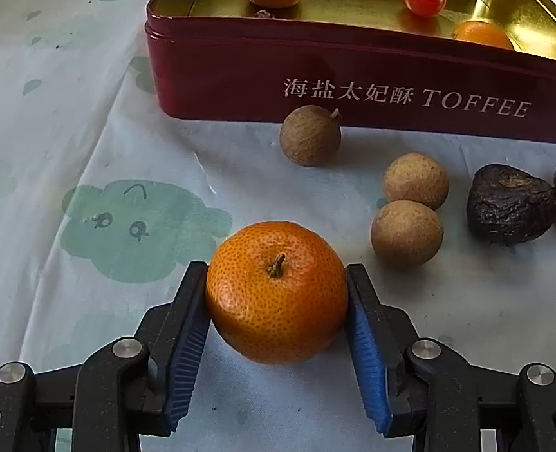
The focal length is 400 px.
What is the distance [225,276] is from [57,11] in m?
0.255

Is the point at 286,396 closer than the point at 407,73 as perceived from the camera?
Yes

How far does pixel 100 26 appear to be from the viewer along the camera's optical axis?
212mm

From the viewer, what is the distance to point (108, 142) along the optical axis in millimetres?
162

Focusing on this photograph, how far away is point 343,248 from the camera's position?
0.466 feet

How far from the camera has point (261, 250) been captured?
105 millimetres

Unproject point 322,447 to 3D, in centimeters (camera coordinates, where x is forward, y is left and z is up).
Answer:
(10.6, -1.3, -6.8)

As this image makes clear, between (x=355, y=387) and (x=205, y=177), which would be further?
(x=205, y=177)

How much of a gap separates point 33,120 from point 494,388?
21.3cm

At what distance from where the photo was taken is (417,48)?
0.447ft

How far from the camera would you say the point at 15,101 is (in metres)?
0.174

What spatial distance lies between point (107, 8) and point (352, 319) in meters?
0.253

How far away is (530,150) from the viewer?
17.5 centimetres

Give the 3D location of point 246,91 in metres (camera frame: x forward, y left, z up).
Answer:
(0.157, 0.013, 0.055)

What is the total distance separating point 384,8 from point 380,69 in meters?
0.134

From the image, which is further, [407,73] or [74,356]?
[407,73]

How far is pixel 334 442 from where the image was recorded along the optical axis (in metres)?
0.107

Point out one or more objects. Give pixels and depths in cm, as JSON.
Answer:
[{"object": "orange mandarin", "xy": [277, 293], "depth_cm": 9.8}, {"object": "open red toffee tin", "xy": [376, 95], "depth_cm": 15.7}]
